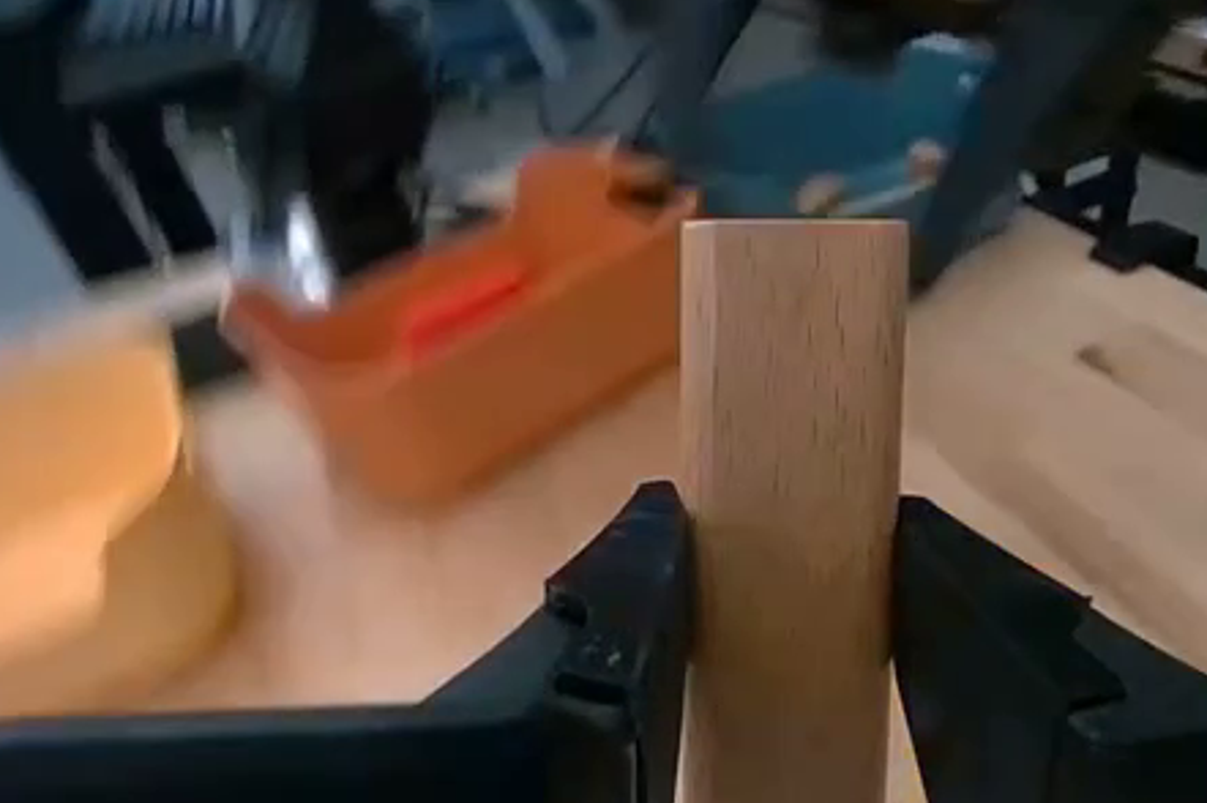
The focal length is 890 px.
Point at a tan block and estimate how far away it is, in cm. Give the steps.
Location: (793, 572)
Opposite edges: (697, 544), (891, 544)
Apparent size = 891 - 697 = 194 px
Actual size ≈ 2.0 cm
Distance from the camera = focal length * actual size / apparent size = 890 * 2.0 / 194 = 9.2 cm
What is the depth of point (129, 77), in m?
0.86
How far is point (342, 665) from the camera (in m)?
0.32
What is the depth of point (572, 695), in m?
0.06
